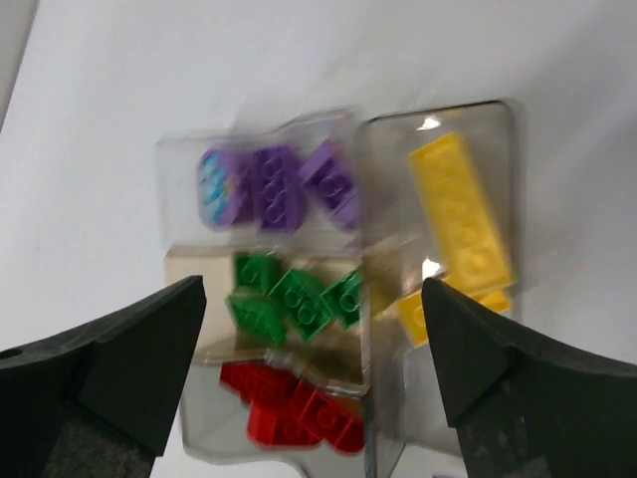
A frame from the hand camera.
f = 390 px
What does the yellow plate @ (x=463, y=215) measure across (cm)? Answer in JSON. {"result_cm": 3.3}
How far off is the yellow plate @ (x=463, y=215) from whoever took this picture (cm)? Answer in JSON. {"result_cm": 22.0}
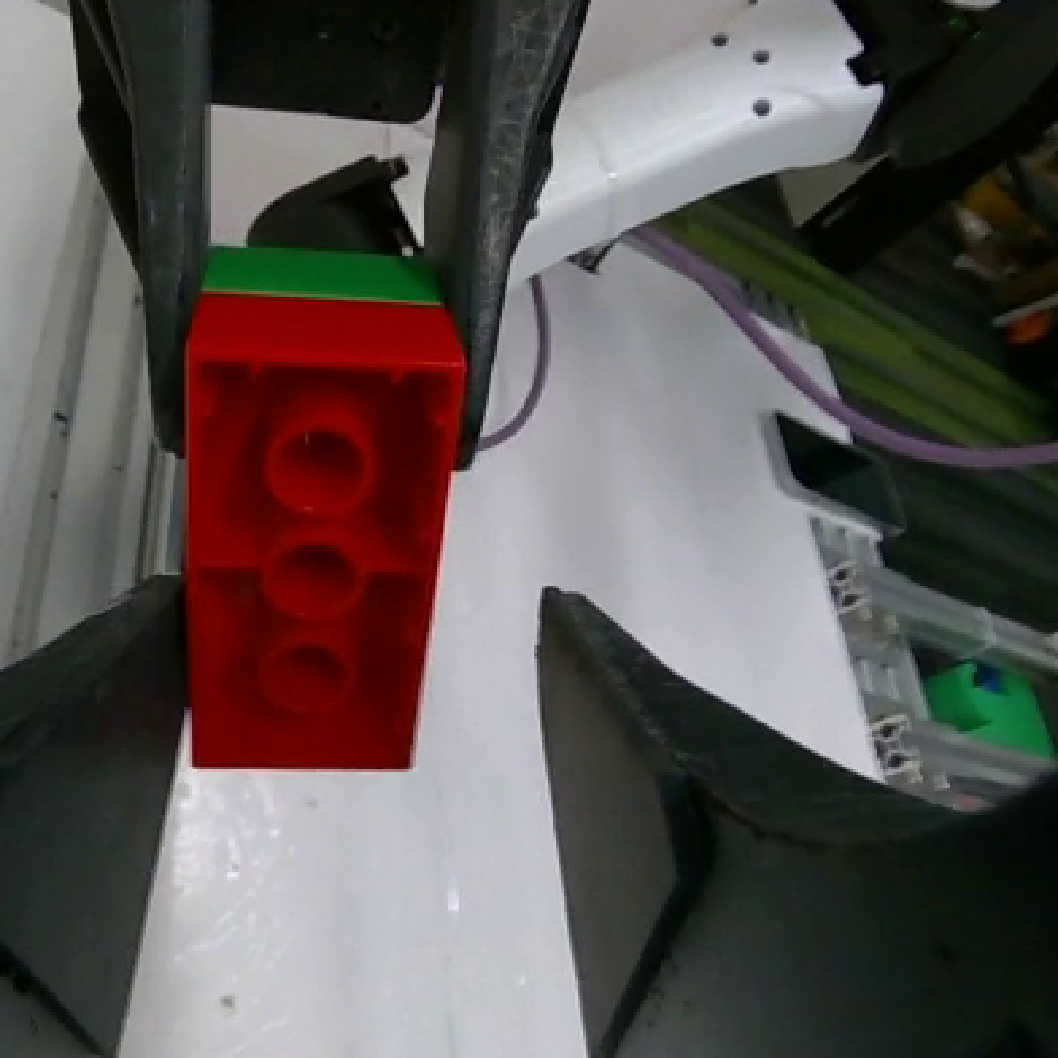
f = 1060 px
What does the red plastic brick @ (x=325, y=522) measure across (cm)? Answer in JSON. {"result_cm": 3.1}
How far off is the red plastic brick @ (x=325, y=522) from whoever took this picture (cm)? Answer in JSON. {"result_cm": 12.9}
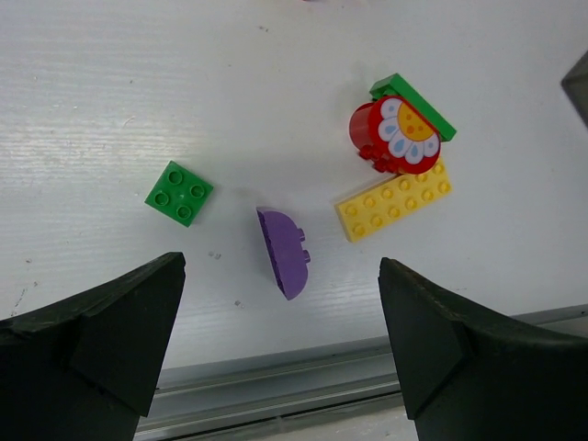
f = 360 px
What does the green square brick @ (x=179, y=192) measure across (cm)? Answer in JSON. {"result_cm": 3.1}
How far off is the green plate @ (x=426, y=110) from whoever took this picture (cm)? Answer in JSON. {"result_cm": 25.2}
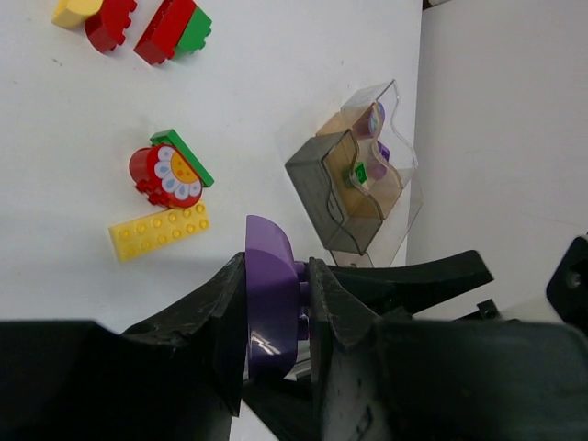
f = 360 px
What does the yellow studded plate @ (x=158, y=232) measure across (cm)? Answer in JSON. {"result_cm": 3.2}
How far off is the yellow studded plate @ (x=158, y=232) from whoever took this picture (cm)? Answer in JSON. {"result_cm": 33.3}
